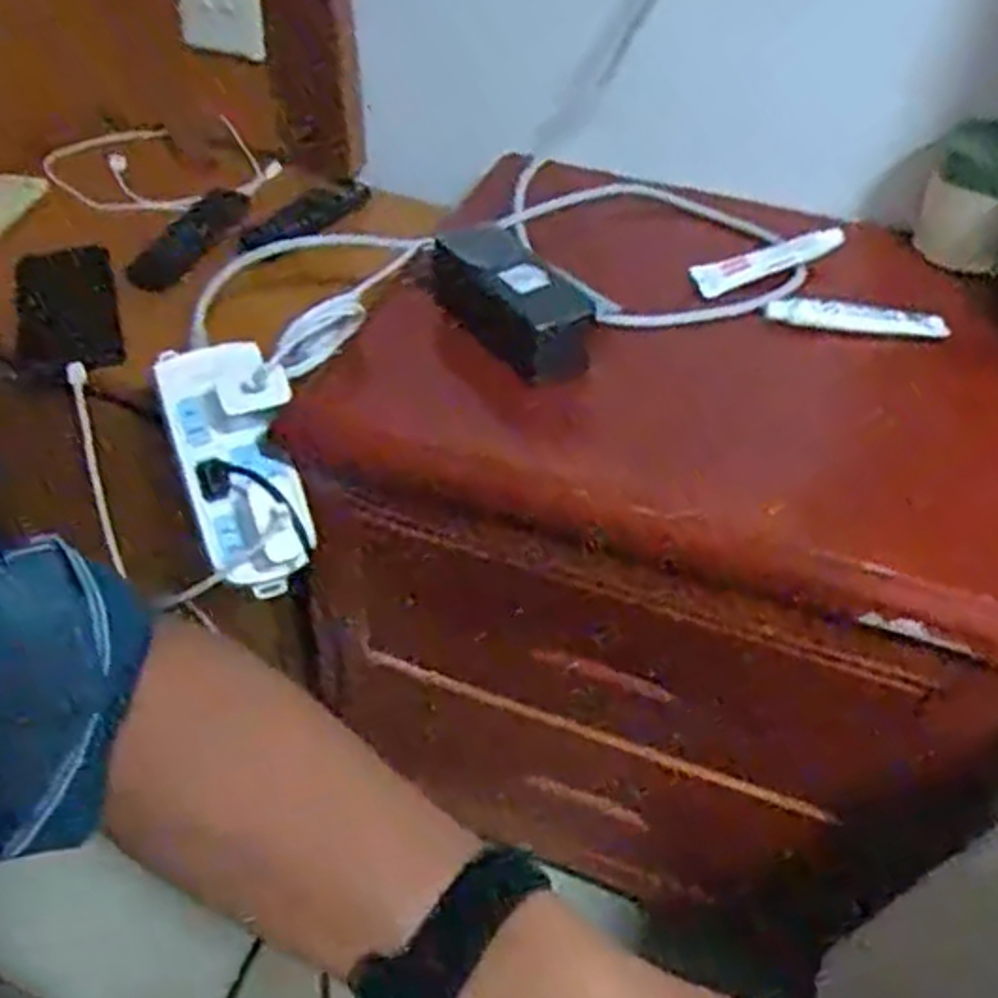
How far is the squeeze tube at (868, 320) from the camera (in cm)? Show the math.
Endpoints: (764, 307), (951, 331)
True size ≈ 13.7 cm
Size in the image = √((951 - 764)² + (331 - 307)²) = 189 px
Focal length ≈ 1120 px
Distance from the camera = focal length × true size / size in the image = 1120 × 13.7 / 189 = 81.2 cm
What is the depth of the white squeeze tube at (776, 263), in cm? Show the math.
Endpoints: (693, 285), (845, 240)
True size ≈ 12.3 cm
Size in the image = √((845 - 693)² + (285 - 240)²) = 159 px
Distance from the camera = focal length × true size / size in the image = 1120 × 12.3 / 159 = 86.6 cm
